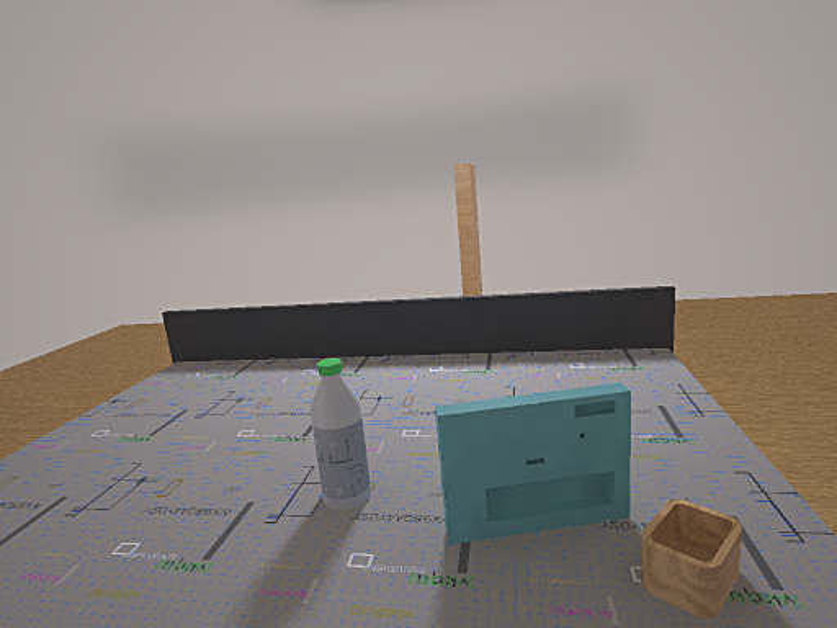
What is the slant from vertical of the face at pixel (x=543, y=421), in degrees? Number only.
0
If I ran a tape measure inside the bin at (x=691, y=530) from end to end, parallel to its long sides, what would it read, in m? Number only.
0.075
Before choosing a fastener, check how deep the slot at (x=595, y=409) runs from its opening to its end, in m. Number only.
0.013
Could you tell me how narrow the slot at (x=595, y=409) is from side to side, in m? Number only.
0.015
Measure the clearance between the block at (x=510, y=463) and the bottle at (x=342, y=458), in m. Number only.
0.125
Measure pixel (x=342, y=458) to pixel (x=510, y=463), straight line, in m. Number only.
0.215
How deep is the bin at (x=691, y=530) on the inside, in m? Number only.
0.046
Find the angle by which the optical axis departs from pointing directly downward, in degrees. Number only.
76
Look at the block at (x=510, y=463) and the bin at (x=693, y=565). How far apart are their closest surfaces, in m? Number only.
0.053
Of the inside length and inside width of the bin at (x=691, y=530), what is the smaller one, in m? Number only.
0.055
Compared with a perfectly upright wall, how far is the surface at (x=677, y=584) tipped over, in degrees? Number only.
0
